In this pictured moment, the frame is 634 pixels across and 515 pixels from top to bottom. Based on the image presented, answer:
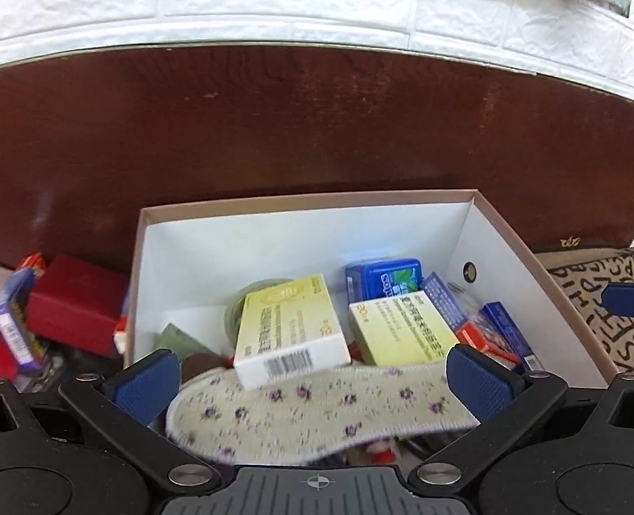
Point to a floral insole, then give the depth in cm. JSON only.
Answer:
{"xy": [321, 404], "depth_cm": 24.5}

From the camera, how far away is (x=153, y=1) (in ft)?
0.779

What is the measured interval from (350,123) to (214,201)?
12.3 centimetres

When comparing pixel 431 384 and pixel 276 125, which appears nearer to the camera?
pixel 431 384

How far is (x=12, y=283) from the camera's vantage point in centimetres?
25.8

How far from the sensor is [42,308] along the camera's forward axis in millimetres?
249

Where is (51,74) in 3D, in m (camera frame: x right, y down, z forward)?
(-0.182, -0.125, 0.229)

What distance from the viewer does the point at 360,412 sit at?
0.240 m

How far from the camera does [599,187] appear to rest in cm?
46.2

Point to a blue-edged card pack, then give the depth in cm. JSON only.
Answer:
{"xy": [15, 319], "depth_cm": 24.0}

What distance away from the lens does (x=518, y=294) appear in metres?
0.332

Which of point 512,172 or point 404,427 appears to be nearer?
point 404,427

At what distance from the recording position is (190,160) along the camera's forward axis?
0.303 metres

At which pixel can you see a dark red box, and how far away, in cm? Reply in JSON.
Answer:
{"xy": [77, 305], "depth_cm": 26.0}

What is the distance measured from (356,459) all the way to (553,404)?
0.174 metres

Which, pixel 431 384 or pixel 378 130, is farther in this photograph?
pixel 378 130

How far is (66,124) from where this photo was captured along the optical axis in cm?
25.4

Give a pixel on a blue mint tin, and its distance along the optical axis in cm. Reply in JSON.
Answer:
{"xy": [383, 277], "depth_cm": 35.0}

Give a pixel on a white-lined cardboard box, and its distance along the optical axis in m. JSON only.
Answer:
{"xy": [485, 234], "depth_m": 0.370}

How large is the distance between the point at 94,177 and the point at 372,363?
24.6cm

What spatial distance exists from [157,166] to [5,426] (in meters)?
0.255

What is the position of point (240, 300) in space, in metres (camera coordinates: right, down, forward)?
(-0.062, 0.035, 0.343)
